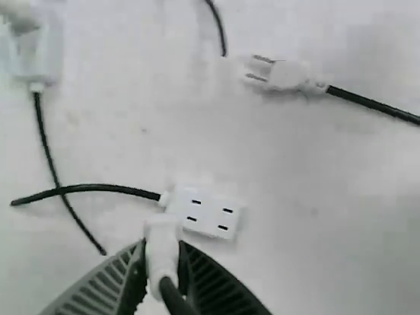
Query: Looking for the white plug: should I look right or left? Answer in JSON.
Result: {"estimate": "right"}
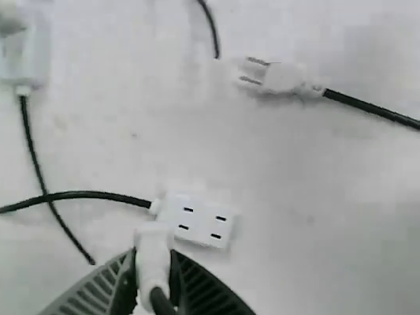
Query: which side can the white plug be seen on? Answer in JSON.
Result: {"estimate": "right"}
